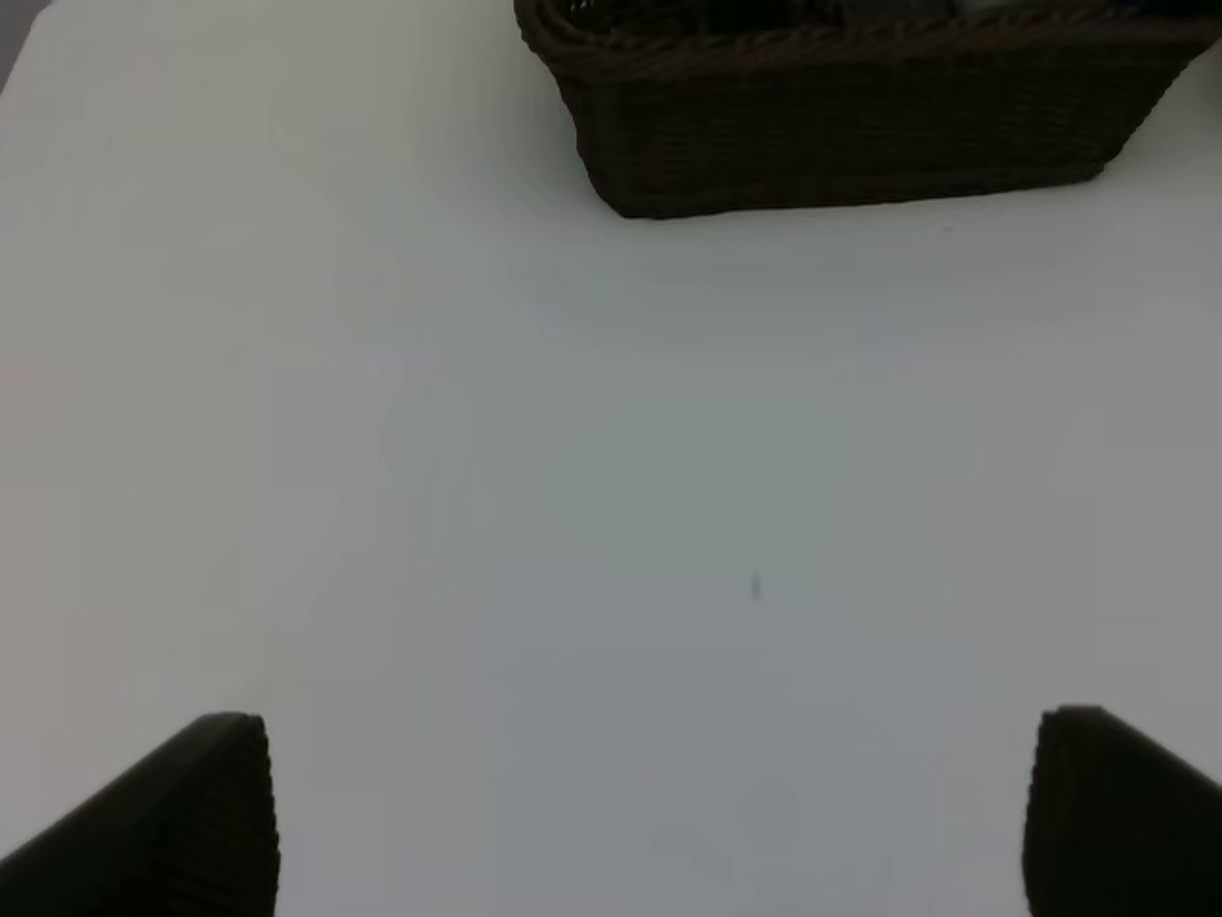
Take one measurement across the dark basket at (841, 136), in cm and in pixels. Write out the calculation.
Actual size ≈ 24.0 cm
Edge pixels: (569, 109), (1150, 109)
Size in pixels = 1150 - 569 = 581 px
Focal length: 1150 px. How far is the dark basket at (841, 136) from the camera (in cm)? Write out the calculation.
Depth = focal length × actual size / size in pixels = 1150 × 24.0 / 581 = 47.5 cm
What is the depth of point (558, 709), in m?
0.394
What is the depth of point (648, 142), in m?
0.474
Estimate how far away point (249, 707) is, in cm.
39.4
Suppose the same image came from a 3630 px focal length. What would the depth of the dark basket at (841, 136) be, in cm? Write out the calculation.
Depth = focal length × actual size / size in pixels = 3630 × 24.0 / 581 = 149.9 cm
